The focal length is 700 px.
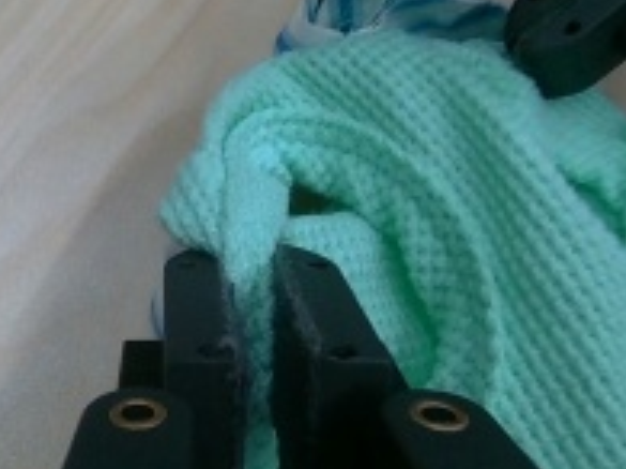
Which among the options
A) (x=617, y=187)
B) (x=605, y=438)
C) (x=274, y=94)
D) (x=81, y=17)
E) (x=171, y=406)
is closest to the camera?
(x=171, y=406)

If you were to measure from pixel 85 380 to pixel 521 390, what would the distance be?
75 mm

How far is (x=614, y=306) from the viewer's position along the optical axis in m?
0.104

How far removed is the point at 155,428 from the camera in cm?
6.7

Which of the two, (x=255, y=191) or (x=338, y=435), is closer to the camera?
(x=338, y=435)

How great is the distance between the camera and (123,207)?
14.9 centimetres

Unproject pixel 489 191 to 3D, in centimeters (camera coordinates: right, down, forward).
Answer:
(2.6, -0.7, 11.4)

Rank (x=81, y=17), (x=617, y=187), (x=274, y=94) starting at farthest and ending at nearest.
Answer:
1. (x=81, y=17)
2. (x=617, y=187)
3. (x=274, y=94)

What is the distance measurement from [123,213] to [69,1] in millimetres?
67

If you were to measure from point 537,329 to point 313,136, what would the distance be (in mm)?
46

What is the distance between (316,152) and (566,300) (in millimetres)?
45

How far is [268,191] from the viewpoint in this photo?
4.55 inches

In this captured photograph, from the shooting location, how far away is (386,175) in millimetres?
119

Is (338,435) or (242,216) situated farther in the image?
(242,216)

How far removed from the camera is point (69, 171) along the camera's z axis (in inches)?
5.85

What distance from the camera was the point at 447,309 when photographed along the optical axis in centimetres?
11.1

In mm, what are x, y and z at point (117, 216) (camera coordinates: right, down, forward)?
(-43, -4, 147)

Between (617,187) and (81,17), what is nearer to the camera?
(617,187)

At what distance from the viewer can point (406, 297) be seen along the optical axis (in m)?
0.119

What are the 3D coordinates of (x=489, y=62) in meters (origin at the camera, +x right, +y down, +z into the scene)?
(0.031, -0.031, 0.136)

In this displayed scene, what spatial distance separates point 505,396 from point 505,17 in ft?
0.331

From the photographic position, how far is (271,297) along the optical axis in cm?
10.0

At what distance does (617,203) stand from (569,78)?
0.032 metres
